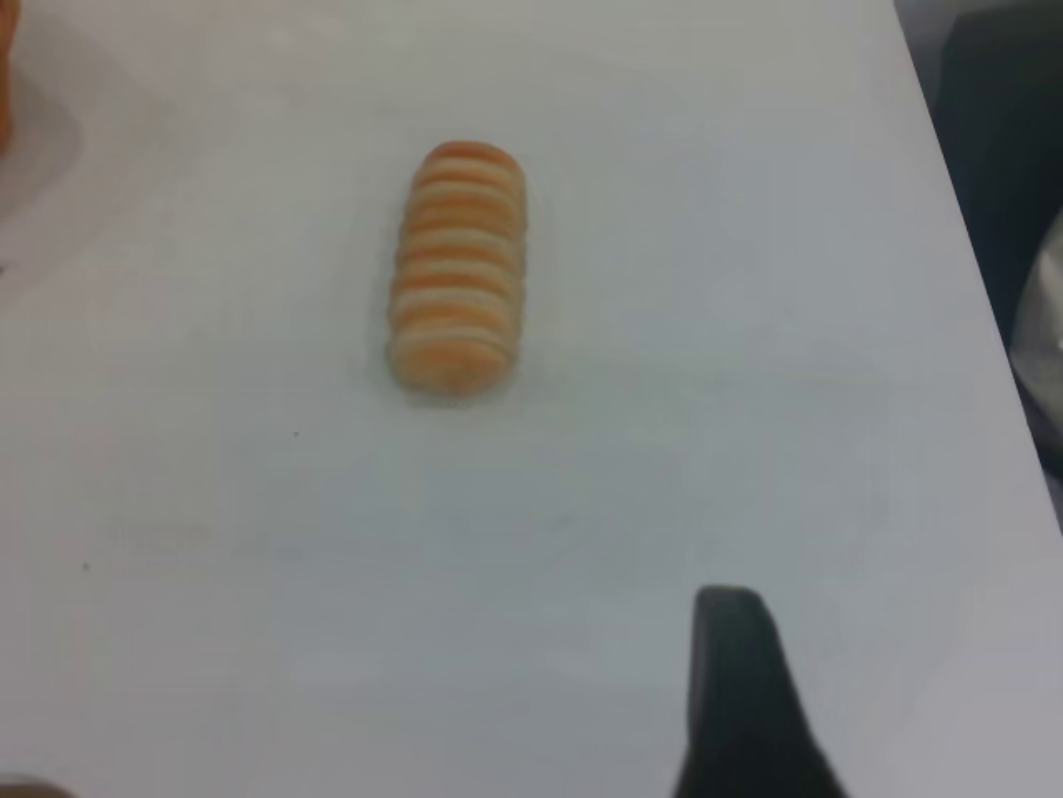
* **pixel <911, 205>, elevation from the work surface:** 0.0 cm
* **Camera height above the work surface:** 41.5 cm
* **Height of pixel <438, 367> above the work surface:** 3.0 cm
